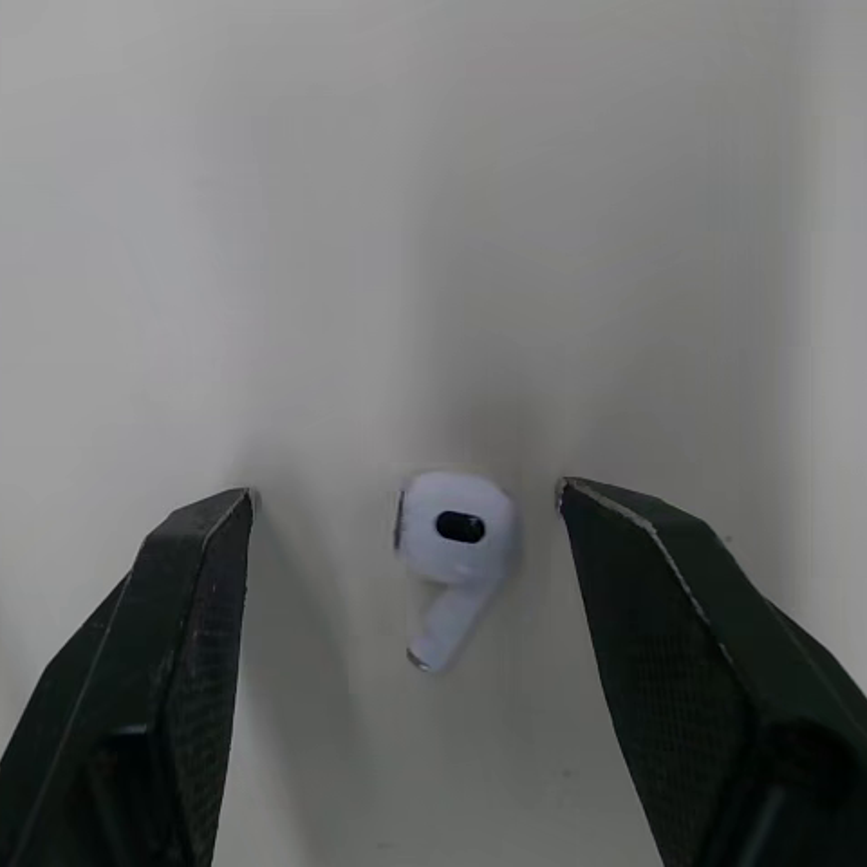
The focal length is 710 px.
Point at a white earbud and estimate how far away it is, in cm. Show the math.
Pixel: (454, 519)
Endpoints: (456, 474), (456, 649)
Apparent size = 649 − 474 = 175 px
Physical size ≈ 2.6 cm
Depth = focal length × physical size / apparent size = 710 × 2.6 / 175 = 10.5 cm
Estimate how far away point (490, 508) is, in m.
0.099
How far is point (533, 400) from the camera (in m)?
0.097
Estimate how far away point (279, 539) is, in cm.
10.3
